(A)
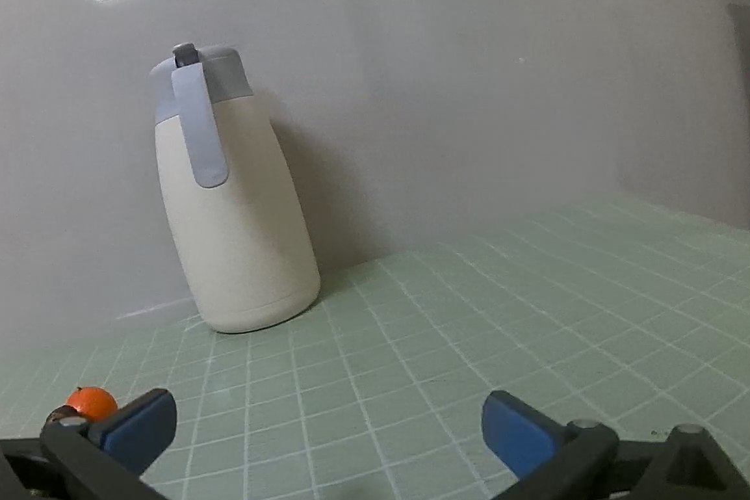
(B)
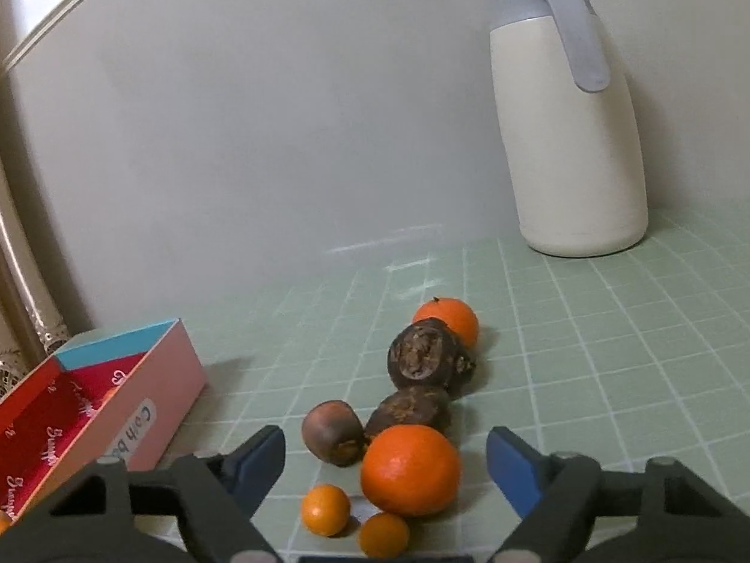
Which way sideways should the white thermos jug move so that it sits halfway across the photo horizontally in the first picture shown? right
